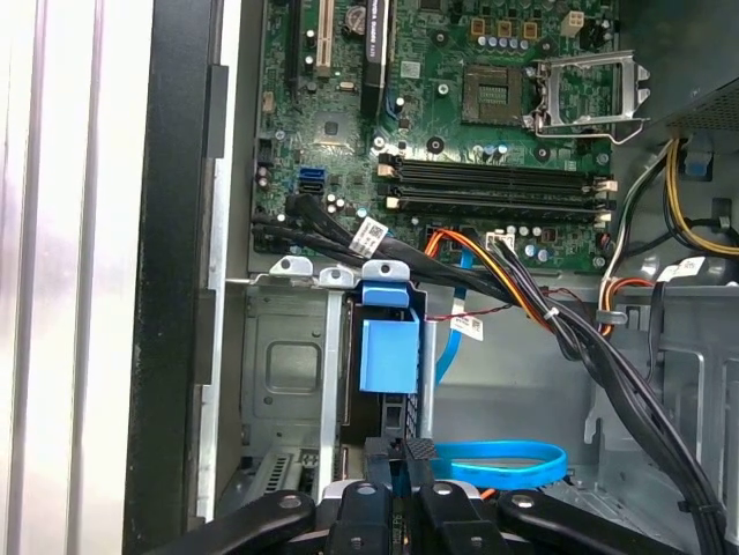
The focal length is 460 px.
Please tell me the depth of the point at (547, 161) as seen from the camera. The depth is 317 millimeters.
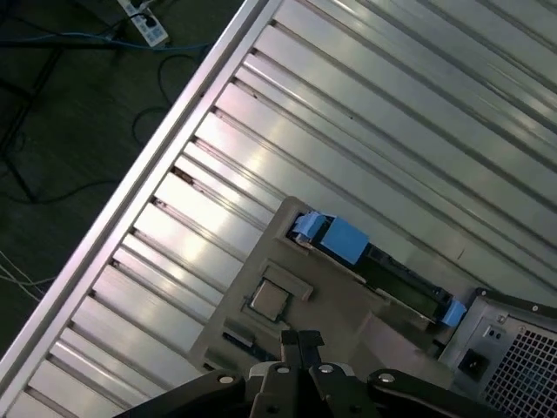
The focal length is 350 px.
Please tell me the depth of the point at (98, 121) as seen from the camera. The depth is 1217 millimeters.
